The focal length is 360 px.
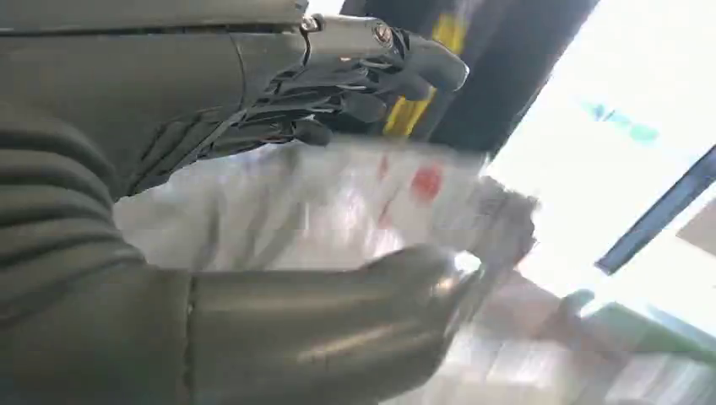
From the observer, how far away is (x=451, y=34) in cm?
24.5

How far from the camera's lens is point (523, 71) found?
243 millimetres

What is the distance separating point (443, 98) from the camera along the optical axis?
26.2 centimetres

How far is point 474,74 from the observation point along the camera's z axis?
0.824 feet

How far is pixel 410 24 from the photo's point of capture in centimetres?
24.8

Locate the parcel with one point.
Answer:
(355, 203)
